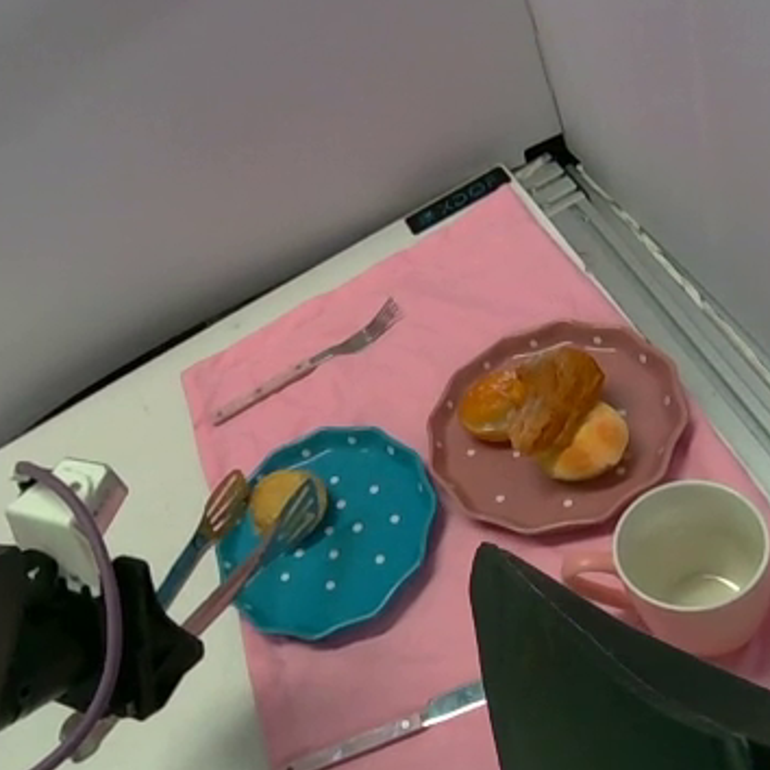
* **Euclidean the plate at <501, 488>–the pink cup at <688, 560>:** 0.157 metres
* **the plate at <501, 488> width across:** 0.193 metres
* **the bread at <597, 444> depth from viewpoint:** 0.604 metres
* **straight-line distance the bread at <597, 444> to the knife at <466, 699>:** 0.202 metres
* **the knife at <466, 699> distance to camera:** 0.592 metres
